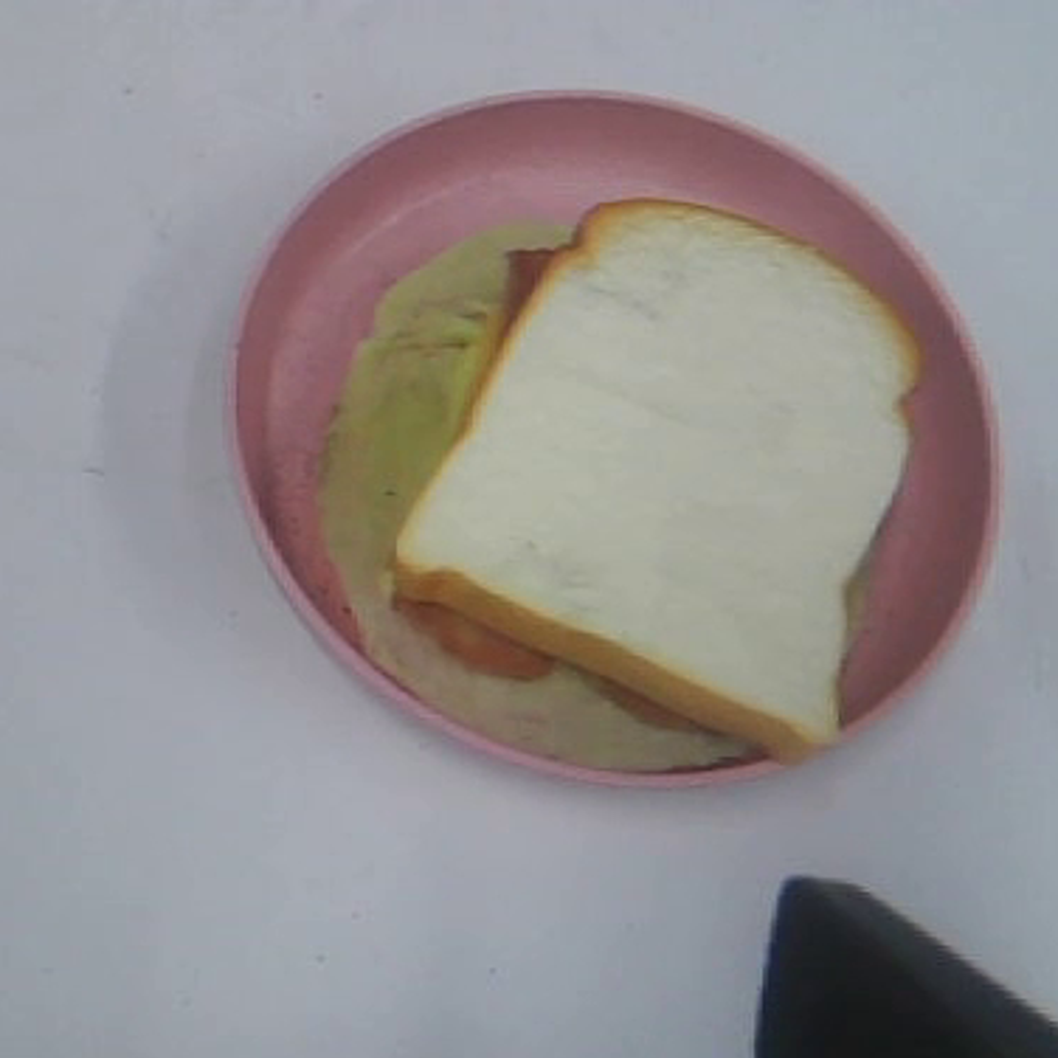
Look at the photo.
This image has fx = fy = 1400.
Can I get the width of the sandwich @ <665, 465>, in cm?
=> about 14.2 centimeters
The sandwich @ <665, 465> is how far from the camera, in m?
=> about 0.344 meters
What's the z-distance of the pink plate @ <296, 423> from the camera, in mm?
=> about 391 millimeters
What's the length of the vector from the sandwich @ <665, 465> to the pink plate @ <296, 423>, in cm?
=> about 10.4 centimeters
